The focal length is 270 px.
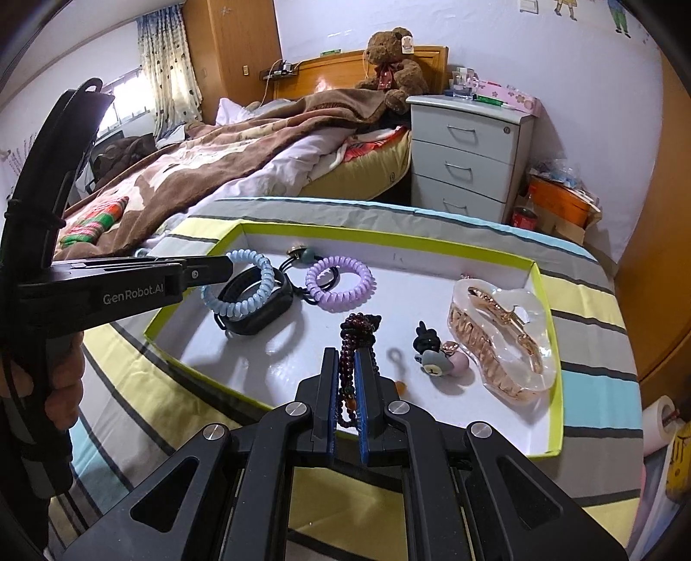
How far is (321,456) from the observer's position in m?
0.063

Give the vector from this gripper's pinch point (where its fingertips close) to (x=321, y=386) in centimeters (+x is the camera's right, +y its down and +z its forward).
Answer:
(-0.9, -0.3, -4.0)

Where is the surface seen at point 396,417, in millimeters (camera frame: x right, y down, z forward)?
(16, 38, 73)

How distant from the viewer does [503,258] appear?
18.3 cm

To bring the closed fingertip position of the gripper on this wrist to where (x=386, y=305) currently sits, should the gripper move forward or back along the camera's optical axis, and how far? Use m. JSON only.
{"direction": "forward", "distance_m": 0.068}

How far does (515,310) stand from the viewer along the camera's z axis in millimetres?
141

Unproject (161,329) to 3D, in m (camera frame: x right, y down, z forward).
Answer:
(-0.145, 0.031, 0.174)

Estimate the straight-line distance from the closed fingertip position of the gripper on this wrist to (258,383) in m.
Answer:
0.070

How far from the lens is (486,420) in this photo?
0.420 ft

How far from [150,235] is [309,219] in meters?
0.422

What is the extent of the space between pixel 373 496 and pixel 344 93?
119.2 centimetres

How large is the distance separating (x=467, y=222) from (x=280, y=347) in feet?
0.762

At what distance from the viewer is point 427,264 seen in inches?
8.35

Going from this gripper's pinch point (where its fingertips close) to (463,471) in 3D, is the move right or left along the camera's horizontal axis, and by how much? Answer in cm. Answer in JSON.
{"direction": "right", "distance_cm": 3.3}

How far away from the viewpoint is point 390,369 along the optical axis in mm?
162

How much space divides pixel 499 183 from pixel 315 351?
2.767 ft

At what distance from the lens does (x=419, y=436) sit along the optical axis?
6.4cm

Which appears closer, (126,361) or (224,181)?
(126,361)

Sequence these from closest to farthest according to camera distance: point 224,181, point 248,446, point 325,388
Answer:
point 248,446
point 325,388
point 224,181

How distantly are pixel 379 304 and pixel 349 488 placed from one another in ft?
0.429

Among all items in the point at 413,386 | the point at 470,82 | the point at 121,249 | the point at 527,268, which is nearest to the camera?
the point at 413,386

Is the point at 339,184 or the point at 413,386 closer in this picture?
the point at 413,386

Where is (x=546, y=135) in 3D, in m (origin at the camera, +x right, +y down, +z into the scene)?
(0.863, -0.659, 0.739)

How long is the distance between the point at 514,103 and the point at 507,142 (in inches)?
12.70

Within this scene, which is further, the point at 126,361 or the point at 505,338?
the point at 126,361

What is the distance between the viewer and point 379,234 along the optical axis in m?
0.212

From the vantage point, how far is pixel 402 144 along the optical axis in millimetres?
861
